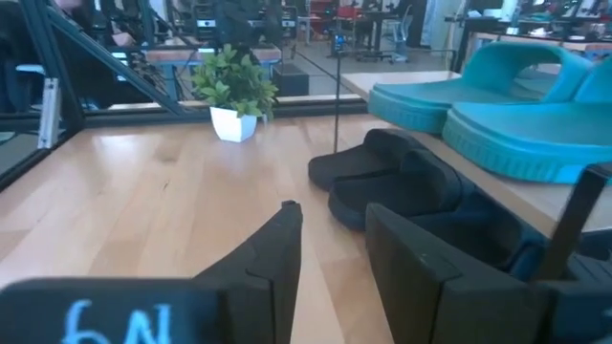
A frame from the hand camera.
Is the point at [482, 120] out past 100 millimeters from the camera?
Yep.
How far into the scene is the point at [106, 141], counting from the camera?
~61.5 centimeters.
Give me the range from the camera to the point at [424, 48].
~372.7 centimeters.
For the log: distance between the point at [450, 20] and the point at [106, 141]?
~383.4 centimeters.
